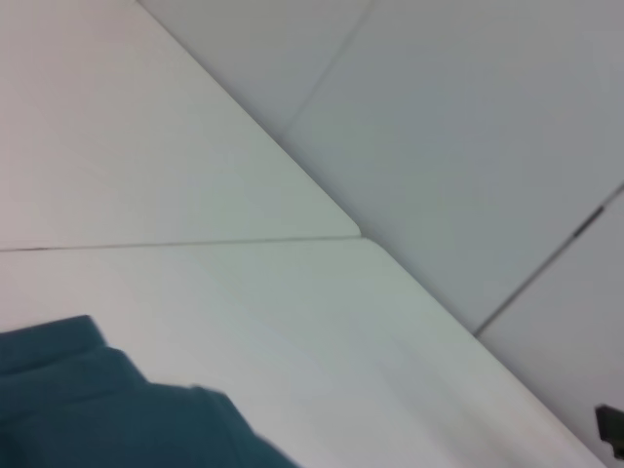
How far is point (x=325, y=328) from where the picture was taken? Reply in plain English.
Point (x=325, y=328) sits about 50.9 cm away.

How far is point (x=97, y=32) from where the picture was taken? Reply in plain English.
Point (x=97, y=32) sits about 74.5 cm away.

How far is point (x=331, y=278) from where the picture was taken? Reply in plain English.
Point (x=331, y=278) sits about 59.7 cm away.

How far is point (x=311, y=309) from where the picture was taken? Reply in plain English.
Point (x=311, y=309) sits about 52.2 cm away.

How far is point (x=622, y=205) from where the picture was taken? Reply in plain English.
Point (x=622, y=205) sits about 62.7 cm away.

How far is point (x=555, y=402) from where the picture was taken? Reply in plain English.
Point (x=555, y=402) sits about 66.9 cm away.

